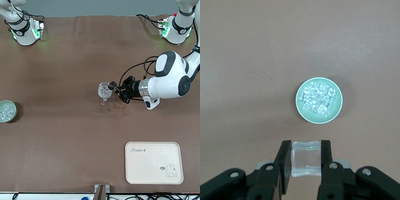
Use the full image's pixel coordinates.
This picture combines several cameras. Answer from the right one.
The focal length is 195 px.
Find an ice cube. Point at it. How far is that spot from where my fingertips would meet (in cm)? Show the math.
Where the fingertips would meet: pixel (306, 151), depth ~ 16.4 cm
Ice cube: pixel (305, 158), depth ~ 16.1 cm
Ahead = object depth - fingertip depth = 16.1 - 16.4 = -0.3 cm
Right of the fingertips ~ 0.0 cm
Down from the fingertips ~ 0.6 cm
Distance = sqrt(ahead**2 + right**2 + down**2) = sqrt((-0.3)**2 + 0.0**2 + 0.6**2) = 0.7 cm
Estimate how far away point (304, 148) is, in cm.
16.2
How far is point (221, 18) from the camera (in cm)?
59.8
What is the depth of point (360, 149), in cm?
62.1
